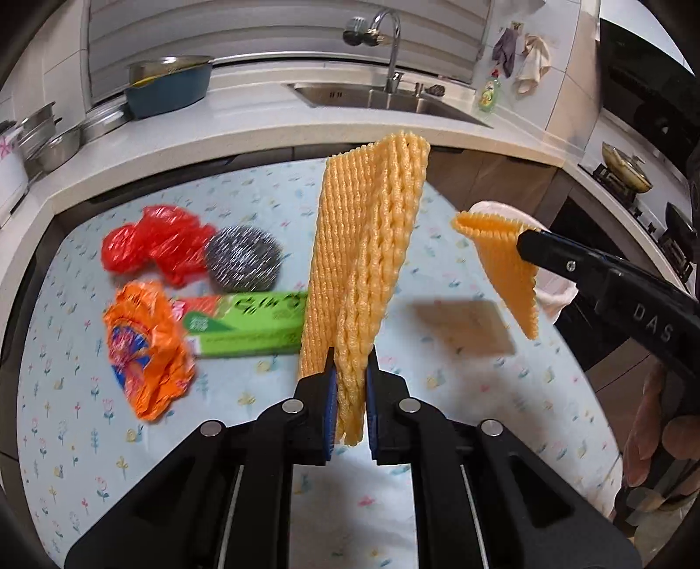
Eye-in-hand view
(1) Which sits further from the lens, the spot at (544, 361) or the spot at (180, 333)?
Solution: the spot at (544, 361)
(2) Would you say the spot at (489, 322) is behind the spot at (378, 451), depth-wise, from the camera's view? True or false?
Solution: true
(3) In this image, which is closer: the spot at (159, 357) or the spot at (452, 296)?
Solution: the spot at (159, 357)
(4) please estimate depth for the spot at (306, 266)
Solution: approximately 10.6 inches
